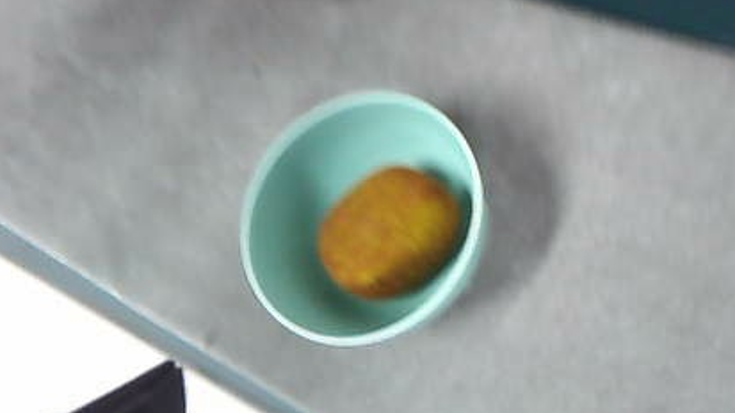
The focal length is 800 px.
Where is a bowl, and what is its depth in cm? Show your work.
Location: (353, 136)
Edge pixels: (244, 265), (477, 172)
Apparent size = sqrt((477 - 244)^2 + (265 - 172)^2) = 251 px
Actual size ≈ 11.7 cm
Depth = focal length * actual size / apparent size = 800 * 11.7 / 251 = 37.3 cm
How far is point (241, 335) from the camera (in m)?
0.431
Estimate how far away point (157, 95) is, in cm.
49.9
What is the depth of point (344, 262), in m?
0.375
